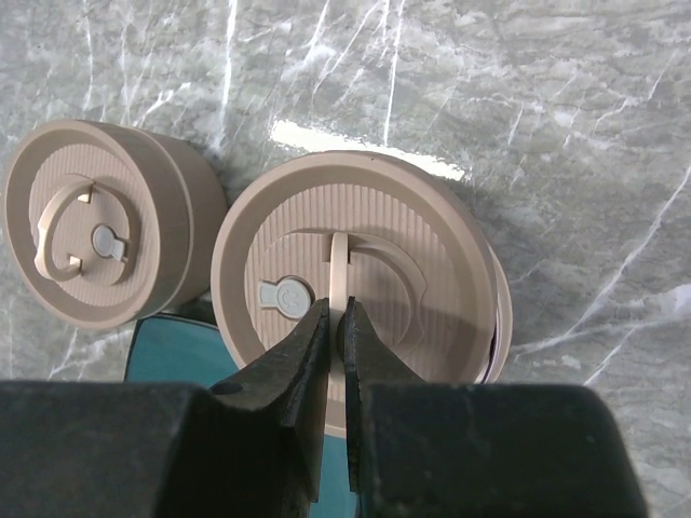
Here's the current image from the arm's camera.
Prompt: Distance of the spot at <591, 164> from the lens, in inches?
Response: 7.7

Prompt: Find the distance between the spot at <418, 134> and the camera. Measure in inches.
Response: 8.8

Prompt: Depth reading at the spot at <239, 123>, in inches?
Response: 10.4

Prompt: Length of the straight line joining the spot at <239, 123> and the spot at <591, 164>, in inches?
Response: 7.8

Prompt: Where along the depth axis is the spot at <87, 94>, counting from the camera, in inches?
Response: 12.2

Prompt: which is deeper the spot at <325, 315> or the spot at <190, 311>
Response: spot at <190, 311>

